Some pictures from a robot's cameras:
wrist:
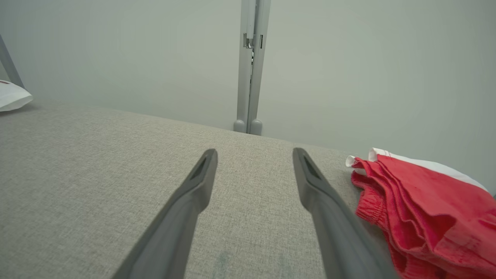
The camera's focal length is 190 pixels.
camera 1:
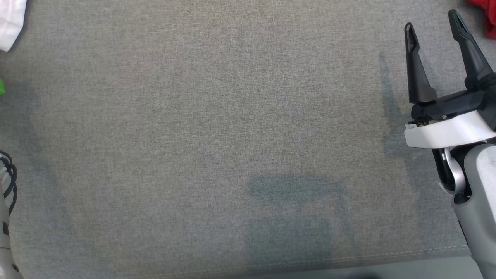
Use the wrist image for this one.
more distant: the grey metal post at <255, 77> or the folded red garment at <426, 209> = grey metal post
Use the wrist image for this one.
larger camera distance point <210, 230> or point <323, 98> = point <323, 98>
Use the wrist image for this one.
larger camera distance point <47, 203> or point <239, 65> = point <239, 65>
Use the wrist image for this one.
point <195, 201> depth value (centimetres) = 7.7
